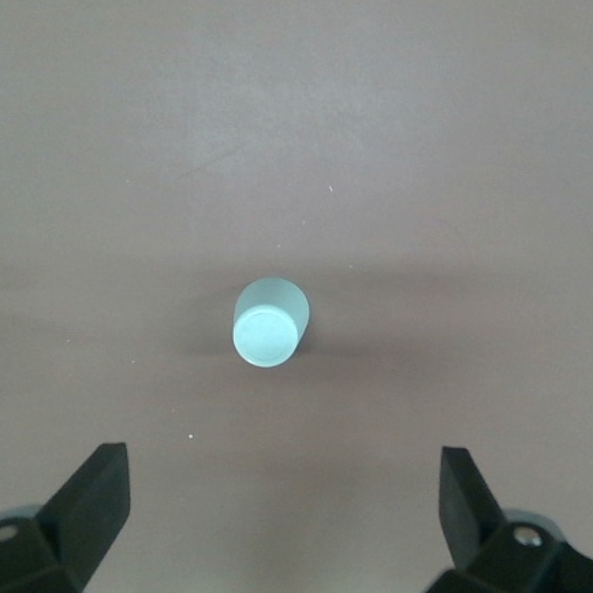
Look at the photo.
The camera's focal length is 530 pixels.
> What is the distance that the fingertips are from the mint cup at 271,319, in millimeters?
289 mm
